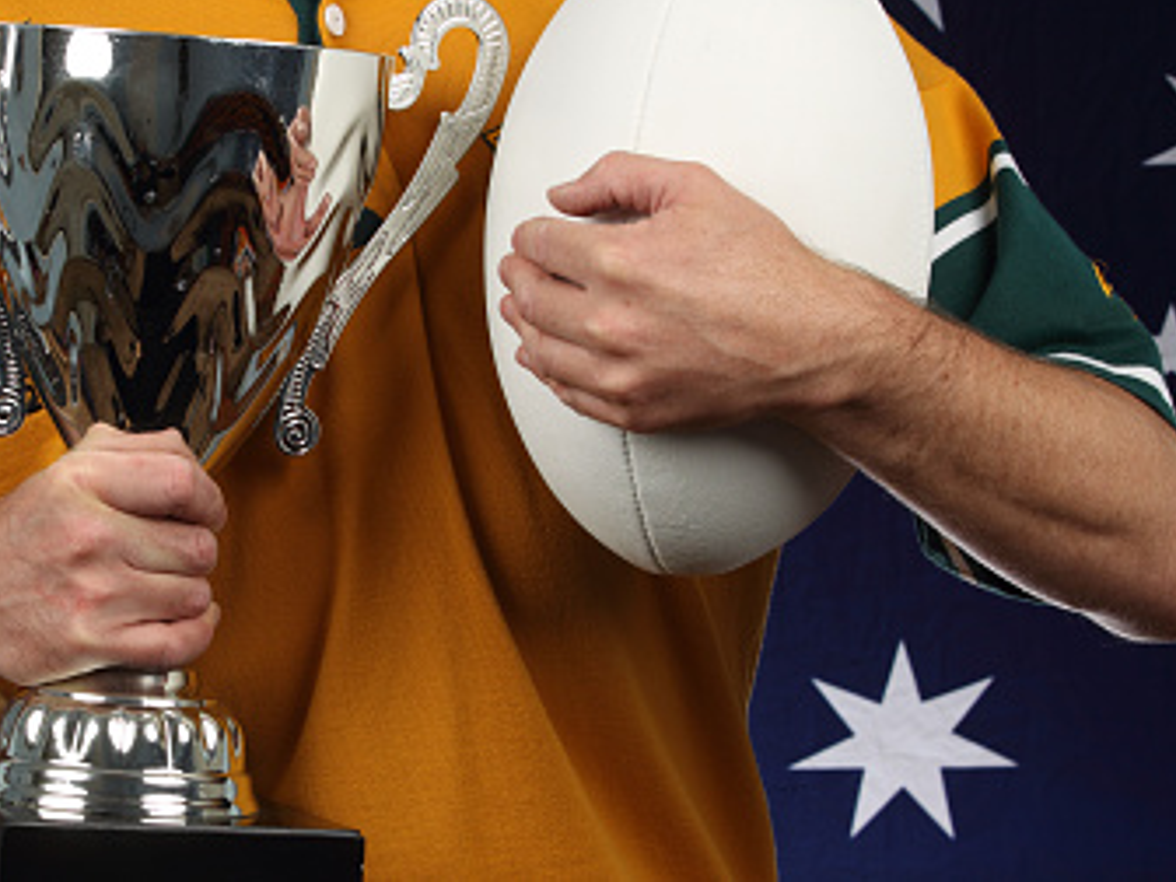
### What distance is the silver trophy at <159, 292> from the camera at (m)? Tell me briefly.
1.40 metres from the camera.

### Looking at this photo, what's the depth of the white rugby ball at <757, 117> (m)? Answer in a sentence.
The white rugby ball at <757, 117> sits about 1.35 metres away.

### Is the surface at <680, 666> further back in the scene than the surface at <663, 85>?
yep

### What's the as-the-crow-flies distance from the white rugby ball at <757, 117> to the silver trophy at <159, 292> (m)? Tell me briefly.
Roughly 0.26 metres in a straight line.

### Tell me how far into the scene the surface at <607, 243> sits, measured from the camera. Report lengths in m. Tell me briefly.
1.30 metres or so.

### What's the straight distance from the surface at <663, 85> over to the surface at <607, 243> (m)? Answer in a sentence.
They're about 0.09 metres apart.

### What's the spatial distance between the surface at <680, 666> and the surface at <754, 71> (m)? Answer in a sentence.
I get 0.36 metres.

